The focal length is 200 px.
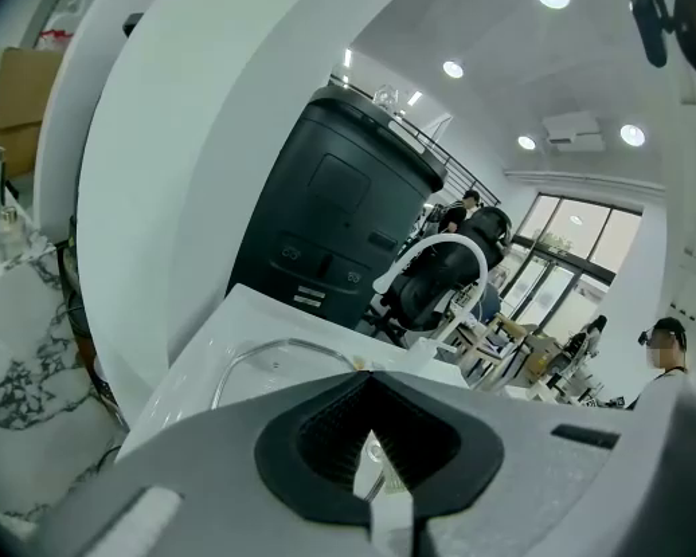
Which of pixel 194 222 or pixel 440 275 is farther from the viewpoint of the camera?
pixel 440 275

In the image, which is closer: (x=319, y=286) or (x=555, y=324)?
(x=319, y=286)

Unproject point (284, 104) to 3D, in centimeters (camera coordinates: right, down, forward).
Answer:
(-10.7, -27.2, 25.6)

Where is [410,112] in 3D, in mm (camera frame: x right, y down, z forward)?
(1489, -4263, 4115)

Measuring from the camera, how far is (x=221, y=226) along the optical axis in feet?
1.00

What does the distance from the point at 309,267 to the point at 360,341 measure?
29.9cm

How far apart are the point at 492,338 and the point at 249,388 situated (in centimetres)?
187.2

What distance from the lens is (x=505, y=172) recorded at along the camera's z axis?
173.21 inches

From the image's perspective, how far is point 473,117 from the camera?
146.67 inches

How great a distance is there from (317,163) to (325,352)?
0.49 meters

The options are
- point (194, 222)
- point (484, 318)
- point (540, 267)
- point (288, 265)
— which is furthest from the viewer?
point (540, 267)

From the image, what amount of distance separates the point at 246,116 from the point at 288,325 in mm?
378

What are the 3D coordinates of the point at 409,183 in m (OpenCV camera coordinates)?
(0.196, -0.315, 0.608)

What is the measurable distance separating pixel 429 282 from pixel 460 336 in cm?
61.3

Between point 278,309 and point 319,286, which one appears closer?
point 278,309

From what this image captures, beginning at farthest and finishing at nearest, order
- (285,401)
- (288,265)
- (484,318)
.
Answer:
(484,318)
(288,265)
(285,401)

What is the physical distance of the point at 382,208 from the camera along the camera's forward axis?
62.8cm

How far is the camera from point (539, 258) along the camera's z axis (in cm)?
406.8

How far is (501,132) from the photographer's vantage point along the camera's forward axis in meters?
3.74

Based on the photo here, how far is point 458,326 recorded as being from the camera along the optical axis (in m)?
1.39

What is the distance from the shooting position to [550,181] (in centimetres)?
356.7

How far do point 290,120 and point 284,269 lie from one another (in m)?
0.43

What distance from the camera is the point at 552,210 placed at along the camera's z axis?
3886 millimetres
